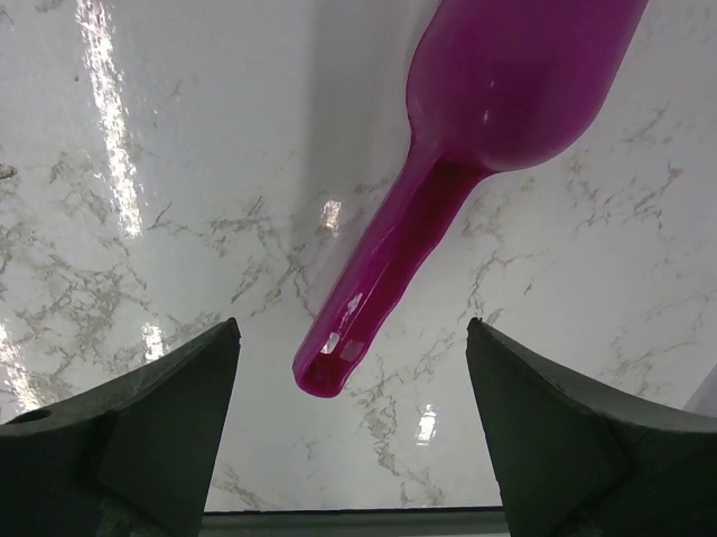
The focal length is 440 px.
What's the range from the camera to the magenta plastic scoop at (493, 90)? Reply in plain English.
The image puts the magenta plastic scoop at (493, 90) at a depth of 12.1 cm.
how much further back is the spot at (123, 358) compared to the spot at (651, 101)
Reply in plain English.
Behind the spot at (651, 101), at a greater camera distance, sits the spot at (123, 358), by 4.5 cm.
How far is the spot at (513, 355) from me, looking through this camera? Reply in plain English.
The camera is separated from the spot at (513, 355) by 10.6 cm.
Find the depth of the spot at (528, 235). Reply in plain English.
The spot at (528, 235) appears at a camera distance of 19.4 cm.
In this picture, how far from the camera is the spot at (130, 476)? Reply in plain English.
From the lens, the spot at (130, 476) is about 7.7 cm away.
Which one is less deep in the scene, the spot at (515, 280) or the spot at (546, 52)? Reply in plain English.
Of the spot at (546, 52) and the spot at (515, 280), the one nearer the lens is the spot at (546, 52).
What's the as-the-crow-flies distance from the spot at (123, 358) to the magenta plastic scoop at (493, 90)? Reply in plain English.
The distance of the spot at (123, 358) from the magenta plastic scoop at (493, 90) is about 20.0 cm.
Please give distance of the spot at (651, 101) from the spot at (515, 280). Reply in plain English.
The segment joining the spot at (651, 101) and the spot at (515, 280) has a length of 8.9 cm.
